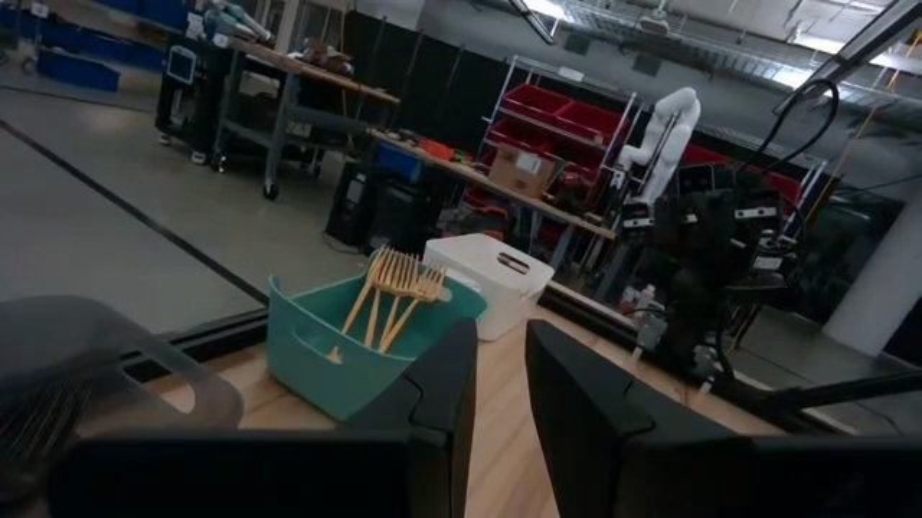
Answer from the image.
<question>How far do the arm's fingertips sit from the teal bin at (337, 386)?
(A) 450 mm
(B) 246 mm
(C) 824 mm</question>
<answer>(B) 246 mm</answer>
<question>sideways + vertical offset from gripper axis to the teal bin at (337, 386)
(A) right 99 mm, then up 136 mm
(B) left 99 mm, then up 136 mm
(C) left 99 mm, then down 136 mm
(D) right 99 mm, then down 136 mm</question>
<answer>(C) left 99 mm, then down 136 mm</answer>
